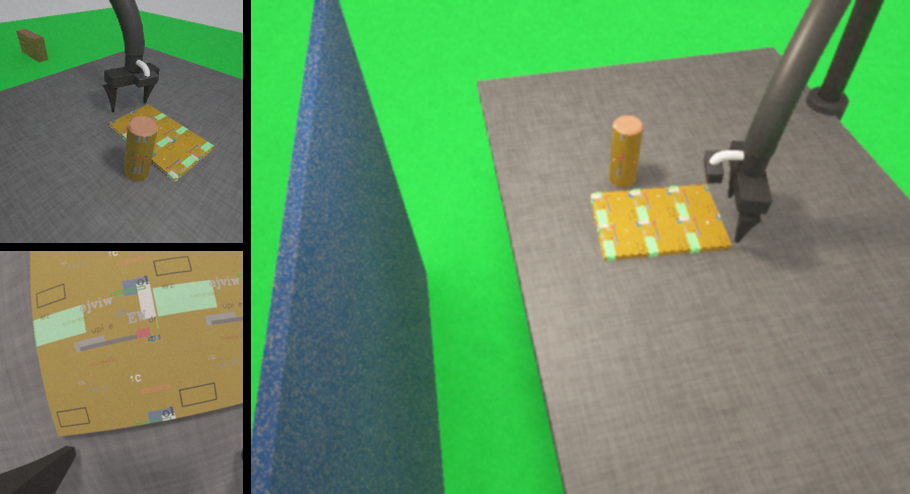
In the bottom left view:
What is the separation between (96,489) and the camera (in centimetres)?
13.3

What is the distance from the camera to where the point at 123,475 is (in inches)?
5.02

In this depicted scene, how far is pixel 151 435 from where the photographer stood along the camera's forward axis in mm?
121

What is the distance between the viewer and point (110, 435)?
0.126 meters

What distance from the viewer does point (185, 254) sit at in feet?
0.318

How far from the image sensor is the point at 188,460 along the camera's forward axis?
0.390ft

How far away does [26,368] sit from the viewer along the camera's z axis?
0.132 meters

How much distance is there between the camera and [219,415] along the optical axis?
11.3 cm
